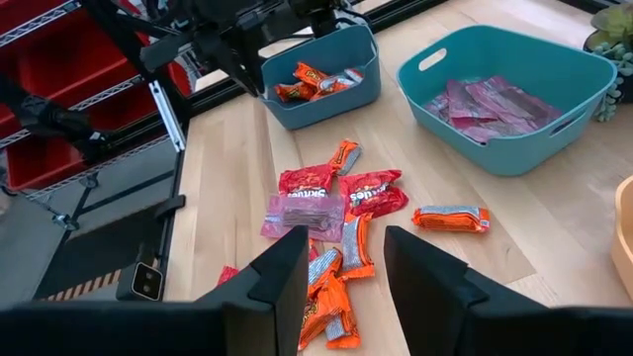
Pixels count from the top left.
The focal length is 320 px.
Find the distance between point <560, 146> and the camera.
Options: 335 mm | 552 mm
335 mm

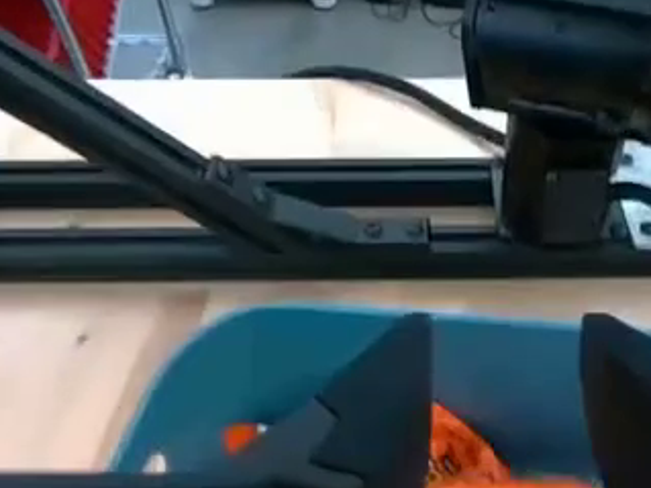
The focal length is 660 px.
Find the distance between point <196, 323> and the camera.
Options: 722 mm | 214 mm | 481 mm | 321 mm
321 mm

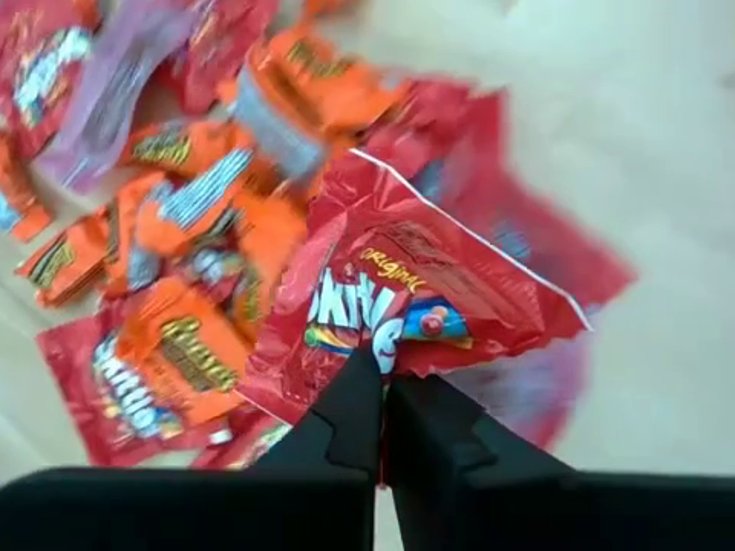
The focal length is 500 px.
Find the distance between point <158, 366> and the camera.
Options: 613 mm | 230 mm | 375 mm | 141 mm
230 mm

